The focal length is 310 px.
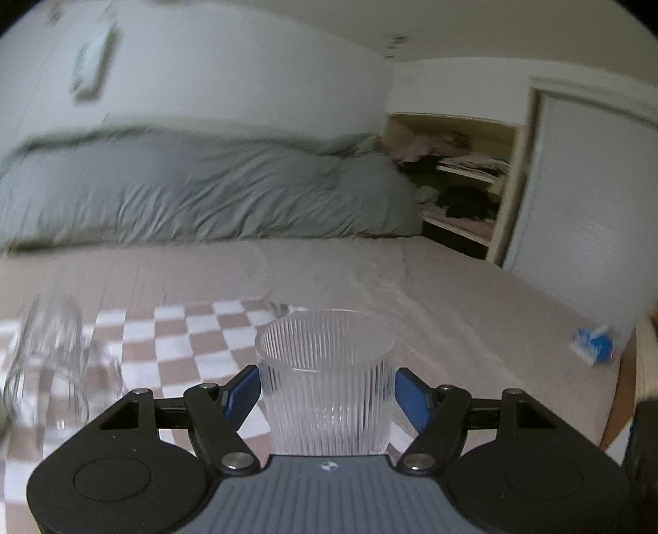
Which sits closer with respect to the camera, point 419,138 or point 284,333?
point 284,333

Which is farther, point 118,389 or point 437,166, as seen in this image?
point 437,166

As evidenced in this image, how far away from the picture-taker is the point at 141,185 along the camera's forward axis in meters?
0.737

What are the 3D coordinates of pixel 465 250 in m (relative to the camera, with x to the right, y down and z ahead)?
(0.599, -0.219, 1.251)

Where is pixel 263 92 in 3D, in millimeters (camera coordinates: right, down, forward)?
(-284, -901, 1092)

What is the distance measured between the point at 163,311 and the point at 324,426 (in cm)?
30.3

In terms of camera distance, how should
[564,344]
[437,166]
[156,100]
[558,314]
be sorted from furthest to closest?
[437,166] > [156,100] > [558,314] > [564,344]

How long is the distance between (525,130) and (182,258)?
125.7 centimetres

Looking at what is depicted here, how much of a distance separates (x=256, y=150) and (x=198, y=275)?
0.668 metres

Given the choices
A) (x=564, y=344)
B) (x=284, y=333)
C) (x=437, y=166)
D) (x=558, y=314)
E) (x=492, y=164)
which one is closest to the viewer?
(x=284, y=333)

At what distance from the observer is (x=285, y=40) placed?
1.000 meters

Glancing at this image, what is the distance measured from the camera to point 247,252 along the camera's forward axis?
32.82 inches

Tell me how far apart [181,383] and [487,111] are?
1.395 m

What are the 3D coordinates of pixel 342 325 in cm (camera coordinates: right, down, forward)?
(0.7, 1.3, 15.9)

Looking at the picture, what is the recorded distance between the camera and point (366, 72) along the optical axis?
1266 mm

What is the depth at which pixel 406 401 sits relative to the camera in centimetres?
12.4

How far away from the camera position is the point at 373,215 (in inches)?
46.05

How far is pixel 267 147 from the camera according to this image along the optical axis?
1.095 meters

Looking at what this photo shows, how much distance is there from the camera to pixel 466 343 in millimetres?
566

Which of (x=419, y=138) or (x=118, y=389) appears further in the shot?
(x=419, y=138)

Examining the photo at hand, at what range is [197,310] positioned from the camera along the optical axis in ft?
1.204

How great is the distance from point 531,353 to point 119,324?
0.733m

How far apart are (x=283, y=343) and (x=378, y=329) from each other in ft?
0.157
